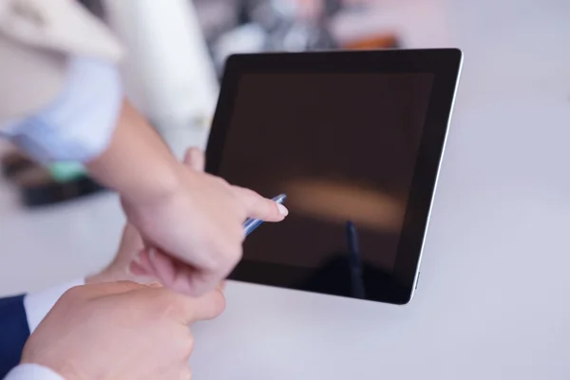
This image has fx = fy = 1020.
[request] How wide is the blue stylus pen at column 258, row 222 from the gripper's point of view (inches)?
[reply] 0.3 in
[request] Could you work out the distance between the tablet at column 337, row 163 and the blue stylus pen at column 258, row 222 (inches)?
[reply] 4.4 in
